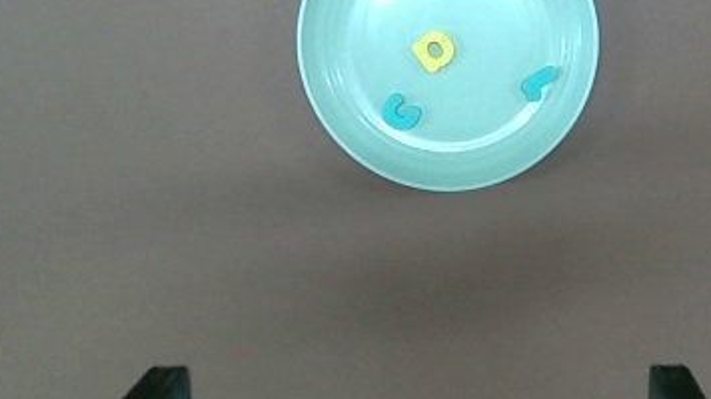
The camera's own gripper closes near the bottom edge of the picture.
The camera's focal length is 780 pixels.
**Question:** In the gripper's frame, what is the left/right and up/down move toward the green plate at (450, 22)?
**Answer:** left 0.2 in and up 3.0 in

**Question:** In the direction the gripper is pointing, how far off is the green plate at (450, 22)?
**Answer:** 14.7 in

